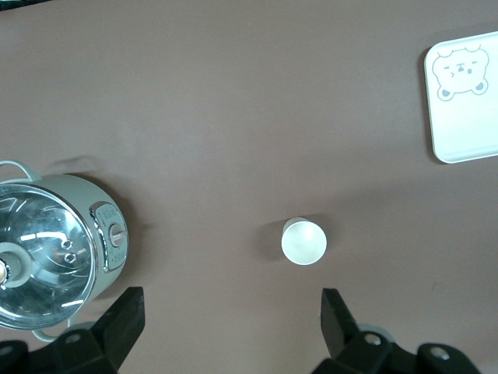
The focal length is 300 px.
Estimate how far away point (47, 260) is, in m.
0.53
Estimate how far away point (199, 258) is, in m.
0.61
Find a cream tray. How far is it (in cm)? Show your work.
Location: (468, 125)
Edge pixels: (461, 38), (461, 161)
Size in pixels = 161 - 38 = 123 px
Physical size: about 22.4 cm
Distance = focal length * physical size / size in pixels = 300 * 22.4 / 123 = 54.6 cm
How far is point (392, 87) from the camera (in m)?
0.56
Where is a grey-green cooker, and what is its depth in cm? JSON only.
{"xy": [54, 249], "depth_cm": 53.1}
